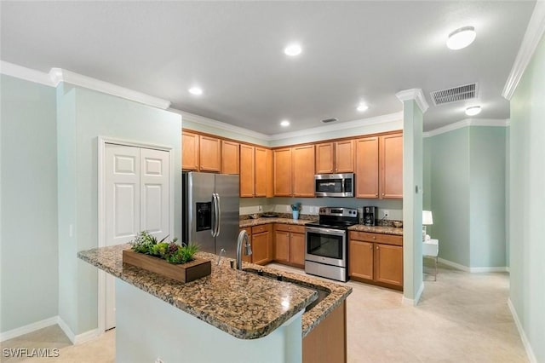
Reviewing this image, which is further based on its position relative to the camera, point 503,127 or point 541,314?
point 503,127

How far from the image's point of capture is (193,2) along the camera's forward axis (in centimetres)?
170

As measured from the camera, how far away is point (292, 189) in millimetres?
5312

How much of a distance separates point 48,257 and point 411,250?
4.26 metres

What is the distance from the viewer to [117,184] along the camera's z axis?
9.10 ft

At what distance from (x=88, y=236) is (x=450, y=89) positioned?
4433 millimetres

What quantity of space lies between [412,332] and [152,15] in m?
3.75

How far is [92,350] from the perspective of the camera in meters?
2.39

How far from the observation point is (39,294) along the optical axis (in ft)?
8.93

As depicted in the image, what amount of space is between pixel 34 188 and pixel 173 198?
1.38m

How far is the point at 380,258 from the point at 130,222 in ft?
11.4

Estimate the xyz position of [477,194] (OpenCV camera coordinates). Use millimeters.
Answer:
(3756, 242, 4664)

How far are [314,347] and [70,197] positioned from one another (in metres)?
2.72

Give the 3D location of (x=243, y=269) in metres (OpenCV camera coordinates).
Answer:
(-0.21, 0.66, 1.90)

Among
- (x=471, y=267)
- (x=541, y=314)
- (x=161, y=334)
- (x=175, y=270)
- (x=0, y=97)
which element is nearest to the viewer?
(x=175, y=270)

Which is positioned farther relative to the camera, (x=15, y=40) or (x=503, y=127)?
(x=503, y=127)

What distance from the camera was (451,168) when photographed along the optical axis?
5000 mm

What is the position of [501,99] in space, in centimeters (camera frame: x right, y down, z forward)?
(316, -113, 351)

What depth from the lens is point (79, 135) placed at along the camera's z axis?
254 cm

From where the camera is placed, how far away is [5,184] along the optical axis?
2.52 m

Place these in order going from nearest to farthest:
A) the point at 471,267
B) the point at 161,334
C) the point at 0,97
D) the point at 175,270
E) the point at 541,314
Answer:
the point at 175,270, the point at 161,334, the point at 541,314, the point at 0,97, the point at 471,267

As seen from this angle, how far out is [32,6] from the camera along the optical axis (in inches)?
68.3

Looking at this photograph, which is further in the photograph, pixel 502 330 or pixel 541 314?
pixel 502 330
